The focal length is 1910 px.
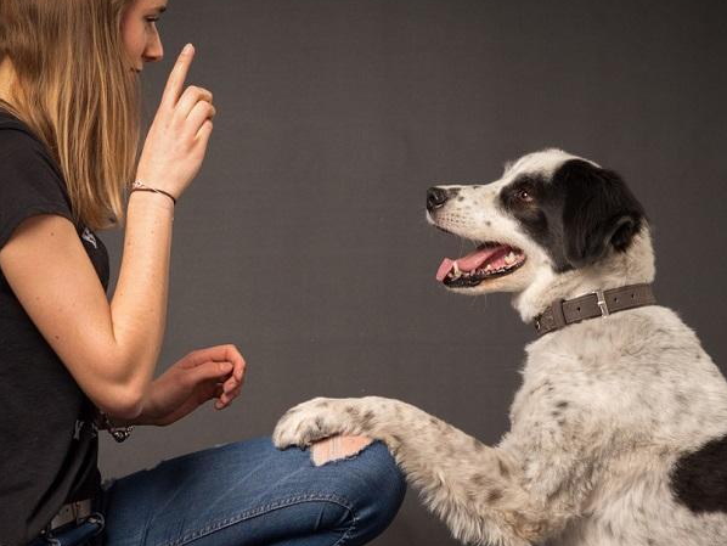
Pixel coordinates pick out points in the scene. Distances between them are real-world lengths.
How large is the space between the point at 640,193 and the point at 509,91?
0.50m

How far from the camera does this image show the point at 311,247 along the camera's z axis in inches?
229

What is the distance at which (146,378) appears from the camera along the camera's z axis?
10.4 ft

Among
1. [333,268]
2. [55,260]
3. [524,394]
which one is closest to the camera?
[55,260]

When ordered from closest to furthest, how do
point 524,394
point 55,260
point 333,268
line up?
point 55,260
point 524,394
point 333,268

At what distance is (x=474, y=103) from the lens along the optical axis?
19.0 ft

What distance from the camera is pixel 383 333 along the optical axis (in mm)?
5763

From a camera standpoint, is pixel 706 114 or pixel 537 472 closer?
pixel 537 472

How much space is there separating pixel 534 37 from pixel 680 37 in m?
0.45

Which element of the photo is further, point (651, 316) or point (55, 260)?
point (651, 316)

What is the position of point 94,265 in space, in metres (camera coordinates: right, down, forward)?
(-0.45, -0.01, 3.22)

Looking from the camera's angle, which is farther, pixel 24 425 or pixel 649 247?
pixel 649 247

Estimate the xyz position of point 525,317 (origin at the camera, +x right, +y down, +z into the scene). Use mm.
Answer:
(333, 92, 3916)

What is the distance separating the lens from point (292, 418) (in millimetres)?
3541

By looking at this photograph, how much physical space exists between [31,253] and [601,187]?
124 centimetres

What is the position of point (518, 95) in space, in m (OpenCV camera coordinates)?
(0.47, -0.54, 5.79)

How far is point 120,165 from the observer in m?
3.38

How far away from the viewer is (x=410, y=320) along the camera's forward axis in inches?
227

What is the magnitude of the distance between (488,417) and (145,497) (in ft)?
7.39

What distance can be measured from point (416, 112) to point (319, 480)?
2506 mm

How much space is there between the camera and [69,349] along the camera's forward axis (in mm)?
3117

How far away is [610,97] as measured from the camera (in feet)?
19.1

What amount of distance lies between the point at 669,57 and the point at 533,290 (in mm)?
2148
